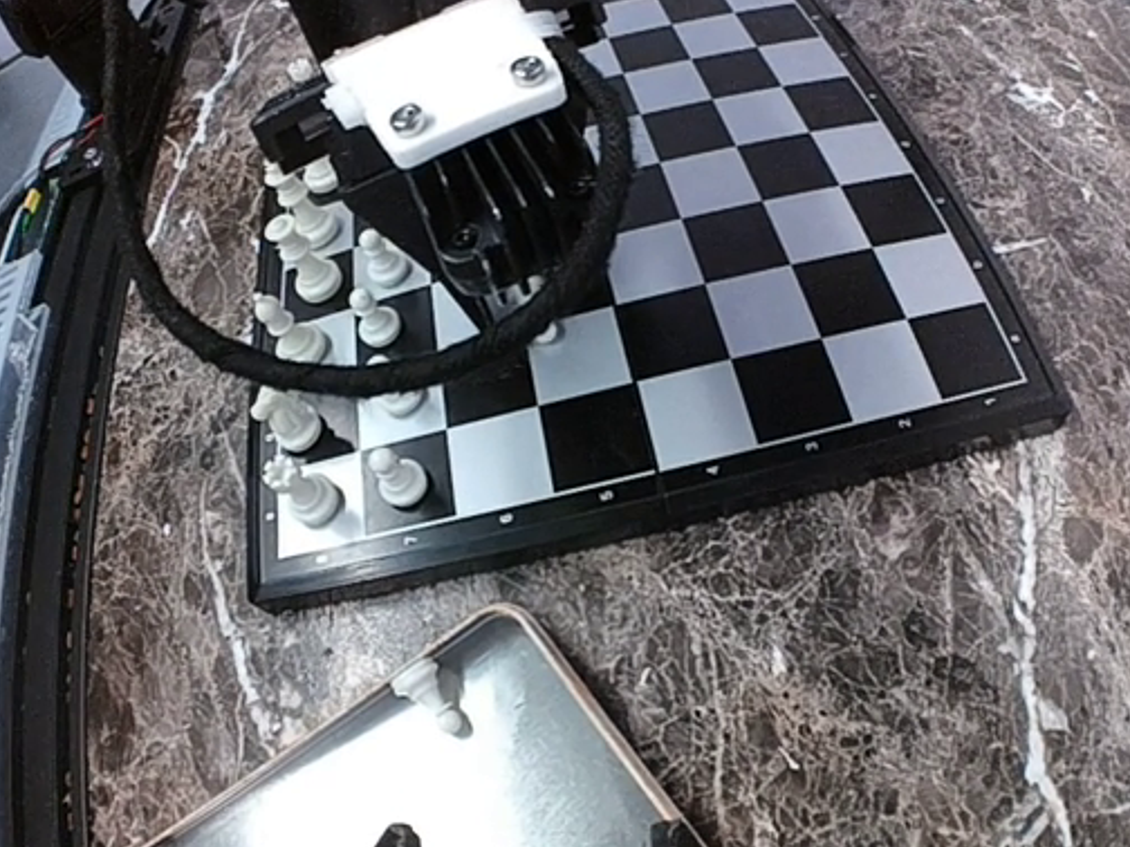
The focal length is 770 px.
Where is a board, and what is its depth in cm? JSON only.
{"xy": [803, 326], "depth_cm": 24.0}
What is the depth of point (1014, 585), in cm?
20.7
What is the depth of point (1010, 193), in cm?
26.2
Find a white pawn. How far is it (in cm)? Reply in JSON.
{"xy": [400, 476], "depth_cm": 23.9}
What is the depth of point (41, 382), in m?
0.340
